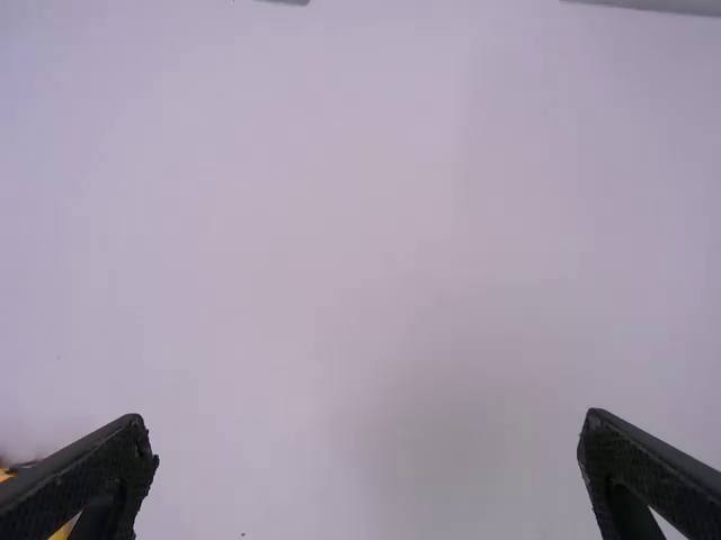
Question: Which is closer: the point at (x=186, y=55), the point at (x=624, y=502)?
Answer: the point at (x=624, y=502)

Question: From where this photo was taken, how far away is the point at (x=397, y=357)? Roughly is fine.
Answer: 26 centimetres

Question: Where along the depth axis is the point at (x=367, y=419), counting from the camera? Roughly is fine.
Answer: 25 centimetres

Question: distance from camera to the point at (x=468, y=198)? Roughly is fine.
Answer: 28 centimetres

